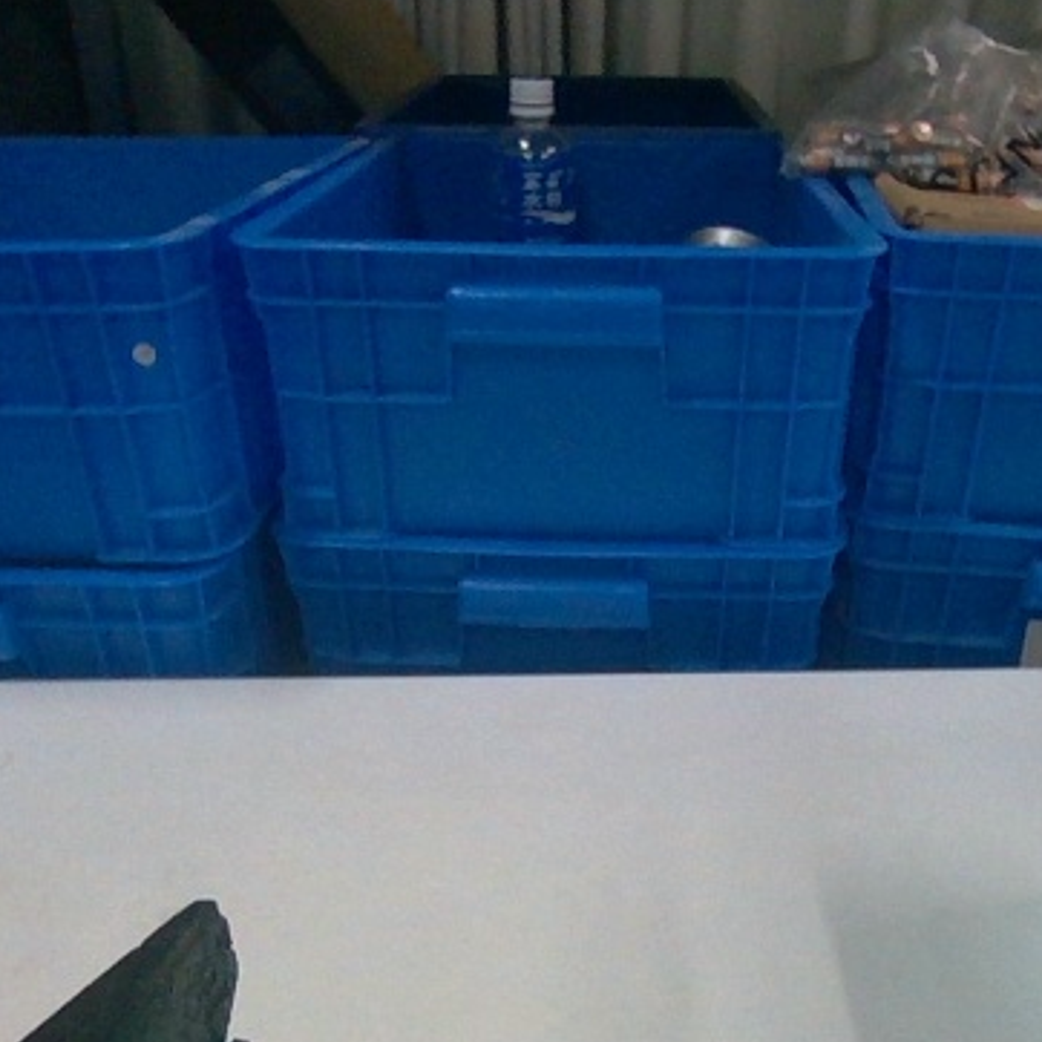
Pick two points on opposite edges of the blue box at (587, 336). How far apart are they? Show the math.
Physical span ≈ 28.9 cm
Opposite edges: (272, 336), (853, 336)
Span in pixels = 853 - 272 = 581 px
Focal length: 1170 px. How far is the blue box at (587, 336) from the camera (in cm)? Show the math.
Depth = focal length · physical span / span in pixels = 1170 · 28.9 / 581 = 58.2 cm
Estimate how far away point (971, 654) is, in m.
0.707
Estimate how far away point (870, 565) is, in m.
0.680
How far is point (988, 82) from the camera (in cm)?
76.3
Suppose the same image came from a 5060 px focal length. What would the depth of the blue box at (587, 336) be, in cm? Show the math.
Depth = focal length · physical span / span in pixels = 5060 · 28.9 / 581 = 251.7 cm
